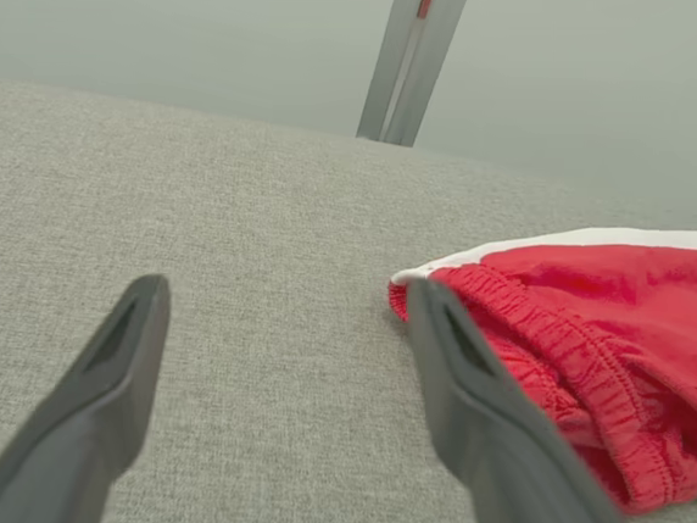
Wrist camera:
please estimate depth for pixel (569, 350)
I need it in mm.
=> Somewhere near 220 millimetres.
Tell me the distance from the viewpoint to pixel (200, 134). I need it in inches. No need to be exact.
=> I'd say 16 inches.
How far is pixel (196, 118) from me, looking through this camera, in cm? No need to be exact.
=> Somewhere near 42 centimetres.
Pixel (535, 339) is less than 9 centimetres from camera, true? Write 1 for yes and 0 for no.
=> 0
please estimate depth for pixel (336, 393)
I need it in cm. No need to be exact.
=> It's about 24 centimetres away.
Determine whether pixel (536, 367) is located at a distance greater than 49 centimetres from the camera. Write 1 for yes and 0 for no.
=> 0
